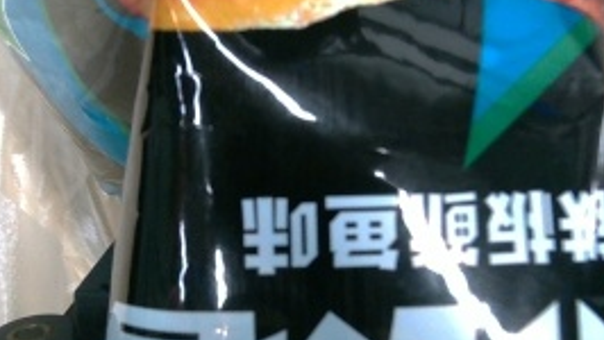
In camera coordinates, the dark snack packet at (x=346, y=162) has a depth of 5.8 centimetres.
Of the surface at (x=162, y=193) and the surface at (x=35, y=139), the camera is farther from the surface at (x=35, y=139).
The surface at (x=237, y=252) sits 5.7 centimetres from the camera.
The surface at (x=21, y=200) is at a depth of 15.2 centimetres.
